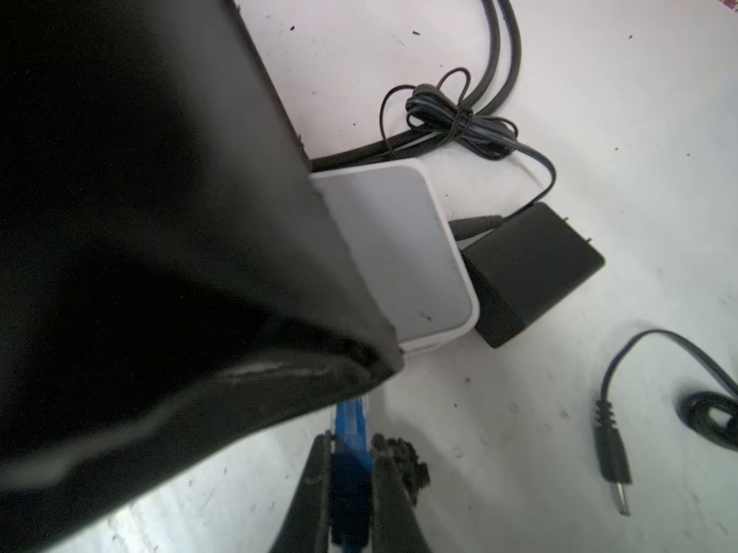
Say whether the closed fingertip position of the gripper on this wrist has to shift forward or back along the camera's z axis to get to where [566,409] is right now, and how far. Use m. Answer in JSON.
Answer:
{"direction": "forward", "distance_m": 0.037}

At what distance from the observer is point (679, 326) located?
15.9cm

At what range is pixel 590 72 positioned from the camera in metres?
0.228

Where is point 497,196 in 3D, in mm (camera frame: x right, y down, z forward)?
(67, -40, 168)

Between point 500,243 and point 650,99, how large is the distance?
0.678ft

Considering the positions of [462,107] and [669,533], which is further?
[462,107]

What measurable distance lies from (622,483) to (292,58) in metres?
0.241

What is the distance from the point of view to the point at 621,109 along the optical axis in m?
0.217

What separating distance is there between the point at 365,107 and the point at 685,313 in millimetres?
190

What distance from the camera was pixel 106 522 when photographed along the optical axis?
3.53 inches

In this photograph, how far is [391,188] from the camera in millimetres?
125

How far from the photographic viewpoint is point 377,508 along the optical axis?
2.62 inches

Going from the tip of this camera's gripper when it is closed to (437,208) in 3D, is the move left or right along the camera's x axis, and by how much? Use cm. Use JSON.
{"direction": "right", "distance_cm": 3.4}

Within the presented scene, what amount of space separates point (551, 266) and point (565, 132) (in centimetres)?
12.0

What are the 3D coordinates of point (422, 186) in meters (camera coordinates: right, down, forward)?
(0.021, -0.034, 0.128)

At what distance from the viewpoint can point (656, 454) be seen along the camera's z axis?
13.3cm

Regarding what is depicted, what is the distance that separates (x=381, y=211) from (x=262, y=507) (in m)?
0.103

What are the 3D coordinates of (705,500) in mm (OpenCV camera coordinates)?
(129, 81, 130)

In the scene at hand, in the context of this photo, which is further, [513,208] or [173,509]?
[513,208]

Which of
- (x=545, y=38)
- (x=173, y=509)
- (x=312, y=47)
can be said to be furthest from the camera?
(x=545, y=38)

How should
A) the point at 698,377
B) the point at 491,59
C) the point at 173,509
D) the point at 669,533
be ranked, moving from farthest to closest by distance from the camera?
the point at 491,59, the point at 698,377, the point at 669,533, the point at 173,509

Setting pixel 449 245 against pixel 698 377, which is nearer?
pixel 449 245

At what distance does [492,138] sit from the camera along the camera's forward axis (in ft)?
0.543

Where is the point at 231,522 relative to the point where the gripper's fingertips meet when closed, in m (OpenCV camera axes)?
(-0.036, 0.023, 0.001)

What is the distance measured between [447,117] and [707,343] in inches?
6.34

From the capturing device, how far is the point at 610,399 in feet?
0.452

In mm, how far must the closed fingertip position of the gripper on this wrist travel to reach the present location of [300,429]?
23
